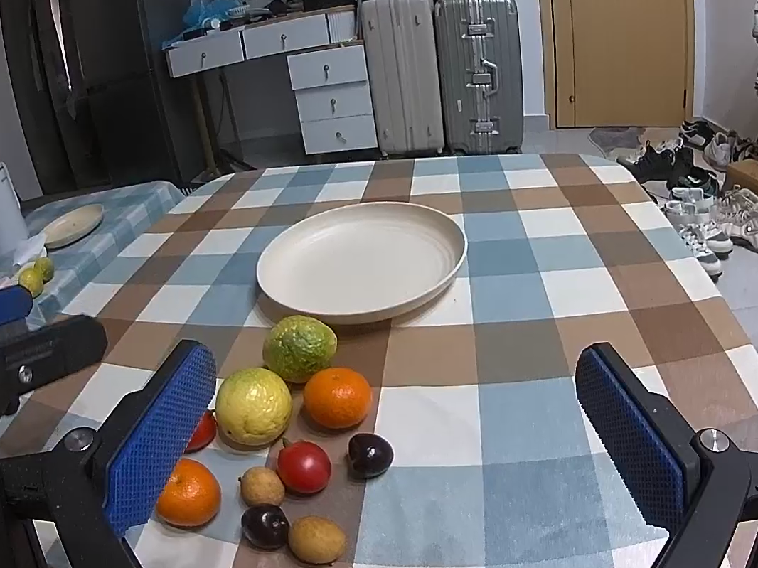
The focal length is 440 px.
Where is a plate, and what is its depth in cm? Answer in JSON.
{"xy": [361, 262], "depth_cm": 44.8}
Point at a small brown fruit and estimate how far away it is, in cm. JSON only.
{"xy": [318, 542], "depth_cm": 16.7}
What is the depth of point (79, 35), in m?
1.975
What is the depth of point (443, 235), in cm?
45.5
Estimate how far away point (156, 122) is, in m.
2.137
